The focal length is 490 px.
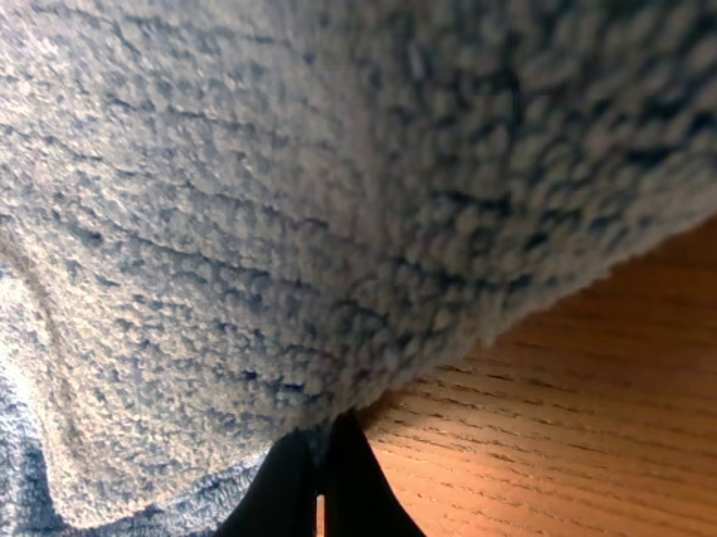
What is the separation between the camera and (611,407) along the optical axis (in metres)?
0.077

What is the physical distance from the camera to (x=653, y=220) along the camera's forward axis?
5.8 cm

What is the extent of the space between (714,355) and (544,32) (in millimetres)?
48

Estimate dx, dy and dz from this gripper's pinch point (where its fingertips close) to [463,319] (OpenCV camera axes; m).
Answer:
(0.024, -0.027, -0.022)

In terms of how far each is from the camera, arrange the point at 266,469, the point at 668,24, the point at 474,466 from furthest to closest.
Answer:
1. the point at 474,466
2. the point at 266,469
3. the point at 668,24

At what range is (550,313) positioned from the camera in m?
0.071

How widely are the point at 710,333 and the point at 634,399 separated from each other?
0.048ft

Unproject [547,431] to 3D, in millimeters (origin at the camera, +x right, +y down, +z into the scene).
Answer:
(31, 27, 83)

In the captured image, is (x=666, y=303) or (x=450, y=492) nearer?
(x=666, y=303)

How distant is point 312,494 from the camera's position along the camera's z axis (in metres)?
0.069

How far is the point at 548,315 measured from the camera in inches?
2.81

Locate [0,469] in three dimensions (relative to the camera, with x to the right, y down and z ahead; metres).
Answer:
(-0.105, 0.059, 0.132)

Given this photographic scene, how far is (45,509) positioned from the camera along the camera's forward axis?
134 millimetres

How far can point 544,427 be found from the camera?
0.083 metres

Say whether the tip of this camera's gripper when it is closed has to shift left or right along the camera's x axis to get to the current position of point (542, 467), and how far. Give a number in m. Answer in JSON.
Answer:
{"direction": "right", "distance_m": 0.041}

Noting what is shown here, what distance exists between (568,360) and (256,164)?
0.054 meters

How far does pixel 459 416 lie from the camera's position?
87 millimetres

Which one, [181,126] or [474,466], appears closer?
[181,126]

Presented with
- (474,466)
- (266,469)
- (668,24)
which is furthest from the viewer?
(474,466)

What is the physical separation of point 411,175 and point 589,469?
60 mm

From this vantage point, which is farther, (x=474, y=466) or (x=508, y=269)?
(x=474, y=466)

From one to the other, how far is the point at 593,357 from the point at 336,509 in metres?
0.042

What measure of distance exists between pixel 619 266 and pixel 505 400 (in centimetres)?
3.0

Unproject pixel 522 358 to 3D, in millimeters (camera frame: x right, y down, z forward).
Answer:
(25, 14, 77)

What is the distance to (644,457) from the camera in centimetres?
8.0

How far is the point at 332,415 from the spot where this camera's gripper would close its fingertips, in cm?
1.0

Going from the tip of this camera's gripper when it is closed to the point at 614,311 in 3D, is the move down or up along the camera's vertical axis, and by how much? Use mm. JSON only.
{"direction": "up", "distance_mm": 29}
